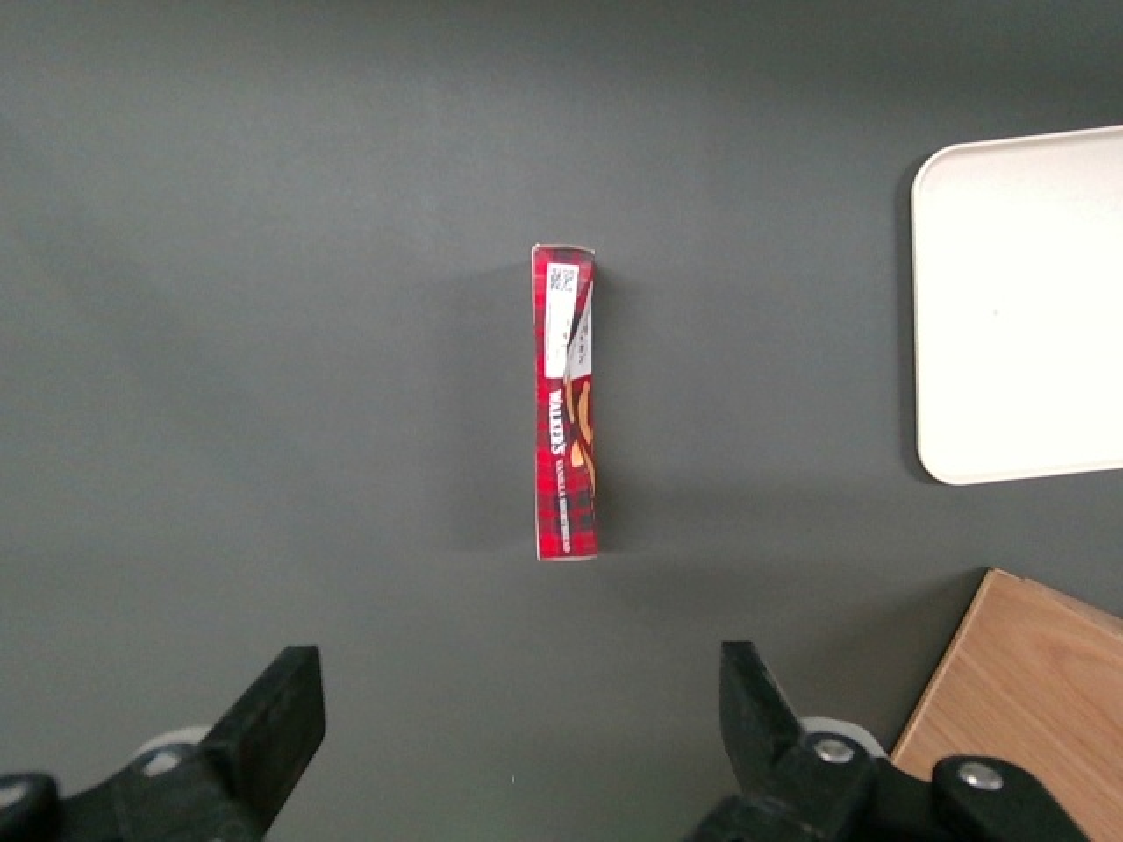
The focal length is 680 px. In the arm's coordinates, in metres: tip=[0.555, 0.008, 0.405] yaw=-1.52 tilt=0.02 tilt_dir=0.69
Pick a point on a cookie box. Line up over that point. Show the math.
Cookie box: pixel (562, 404)
Spot straight below the gripper: (550, 443)
Error right in the picture ≈ 0.007 m
Error up in the picture ≈ 0.026 m
Picture right, in the arm's axes = (cos(yaw), sin(yaw)) = (cos(-1.52), sin(-1.52)) = (0.051, -0.999)
Picture up, in the arm's axes = (-sin(yaw), cos(yaw)) = (0.999, 0.051)
Move = error right × picture right + error up × picture up = 0.007 × (0.051, -0.999) + 0.026 × (0.999, 0.051) = (0.026, -0.006) m
Goal = tip + move = (0.555, 0.008) + (0.026, -0.006) = (0.581, 0.002) m
Length of the move = √(0.026² + (-0.006)²) = 0.027 m
Lined up before moving (within 0.02 m)? 0.027 ≥ 0.02, so no
